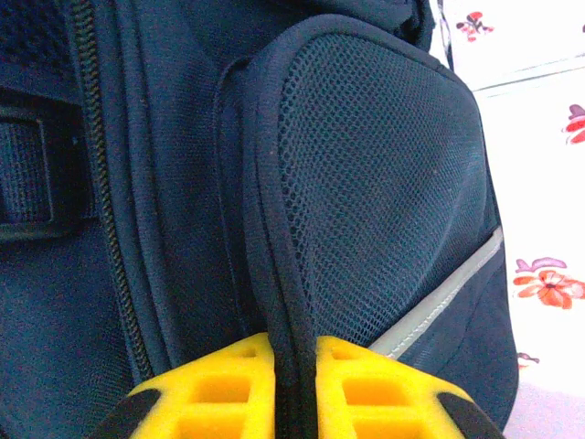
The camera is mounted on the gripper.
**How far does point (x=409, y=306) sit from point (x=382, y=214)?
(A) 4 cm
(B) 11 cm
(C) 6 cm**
(A) 4 cm

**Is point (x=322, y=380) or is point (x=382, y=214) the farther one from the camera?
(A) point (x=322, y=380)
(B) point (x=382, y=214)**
(B) point (x=382, y=214)

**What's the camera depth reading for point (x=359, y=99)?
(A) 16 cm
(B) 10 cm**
(B) 10 cm

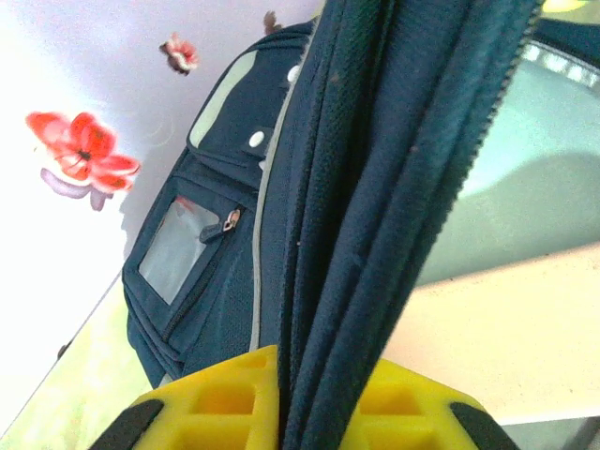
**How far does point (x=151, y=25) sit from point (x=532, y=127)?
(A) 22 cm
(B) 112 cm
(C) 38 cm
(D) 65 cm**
(C) 38 cm

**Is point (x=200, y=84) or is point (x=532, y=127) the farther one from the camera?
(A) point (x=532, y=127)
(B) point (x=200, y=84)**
(B) point (x=200, y=84)

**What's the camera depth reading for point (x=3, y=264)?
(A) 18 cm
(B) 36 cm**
(B) 36 cm

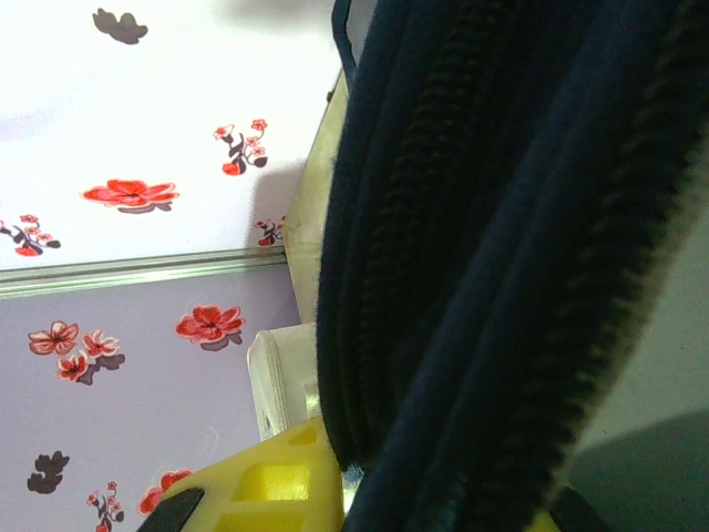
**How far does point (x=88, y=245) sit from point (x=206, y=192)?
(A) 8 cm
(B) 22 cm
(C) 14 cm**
(B) 22 cm

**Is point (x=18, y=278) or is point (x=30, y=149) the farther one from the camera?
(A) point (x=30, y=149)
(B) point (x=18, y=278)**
(B) point (x=18, y=278)

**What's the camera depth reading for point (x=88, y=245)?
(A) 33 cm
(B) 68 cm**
(B) 68 cm

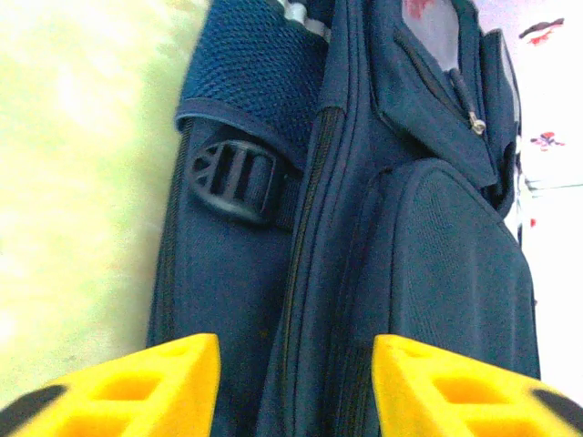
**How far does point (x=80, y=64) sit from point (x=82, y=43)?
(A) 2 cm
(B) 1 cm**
(B) 1 cm

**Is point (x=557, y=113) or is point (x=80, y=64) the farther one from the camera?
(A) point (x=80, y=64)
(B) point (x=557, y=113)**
(B) point (x=557, y=113)

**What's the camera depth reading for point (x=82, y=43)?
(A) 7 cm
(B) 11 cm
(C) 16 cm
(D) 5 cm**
(C) 16 cm

